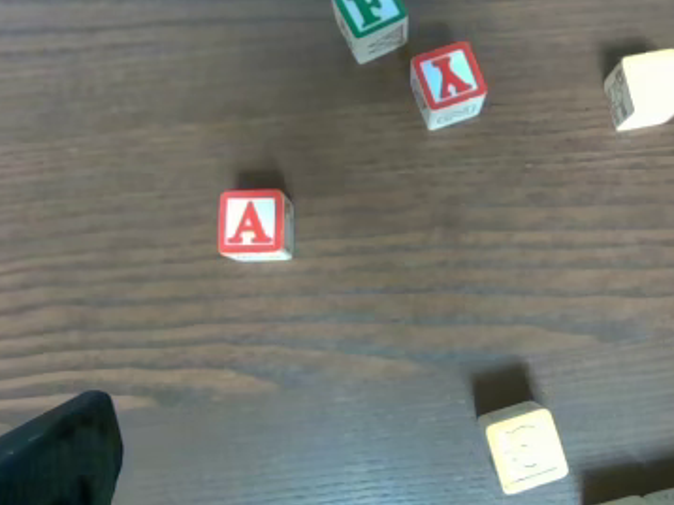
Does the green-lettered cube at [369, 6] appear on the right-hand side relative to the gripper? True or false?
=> false
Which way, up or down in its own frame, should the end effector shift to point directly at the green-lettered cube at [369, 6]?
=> up
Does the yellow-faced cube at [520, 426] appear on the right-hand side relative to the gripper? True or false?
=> true
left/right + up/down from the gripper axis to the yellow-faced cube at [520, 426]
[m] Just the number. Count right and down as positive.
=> [0.050, 0.134]
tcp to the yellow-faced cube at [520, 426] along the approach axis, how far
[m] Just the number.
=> 0.132
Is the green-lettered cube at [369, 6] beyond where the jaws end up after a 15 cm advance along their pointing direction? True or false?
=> true
